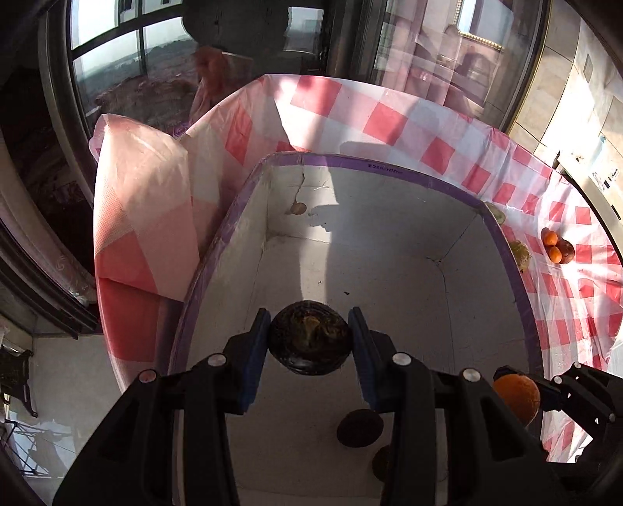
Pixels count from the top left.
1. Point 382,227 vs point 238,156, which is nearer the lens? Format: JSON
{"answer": "point 238,156"}
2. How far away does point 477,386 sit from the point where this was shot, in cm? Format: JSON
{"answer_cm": 5.6}
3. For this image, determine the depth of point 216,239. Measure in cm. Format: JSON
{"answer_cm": 14.6}
